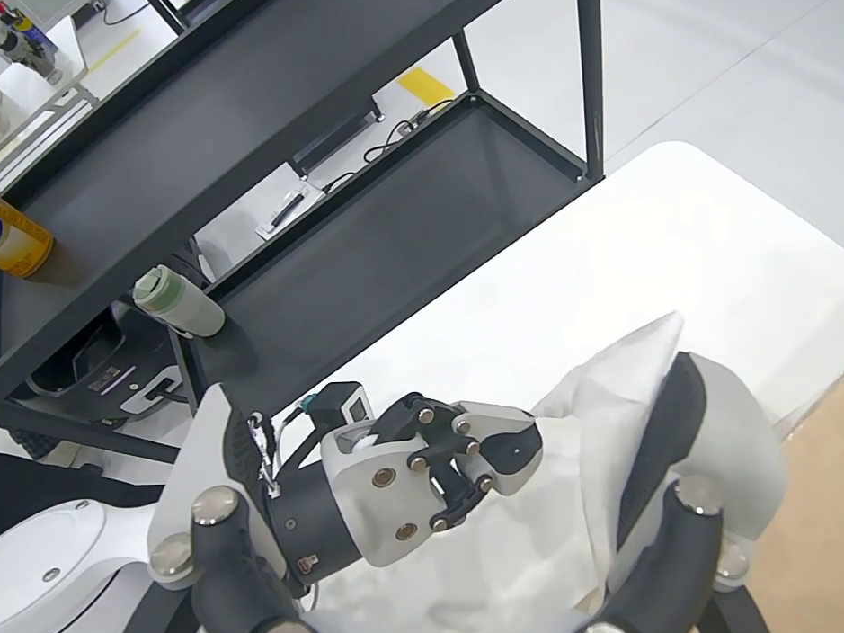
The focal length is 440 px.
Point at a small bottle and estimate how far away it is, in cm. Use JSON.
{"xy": [161, 292], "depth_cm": 66.0}
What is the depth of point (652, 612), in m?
0.07
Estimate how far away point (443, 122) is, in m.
0.85
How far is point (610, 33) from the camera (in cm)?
137.3
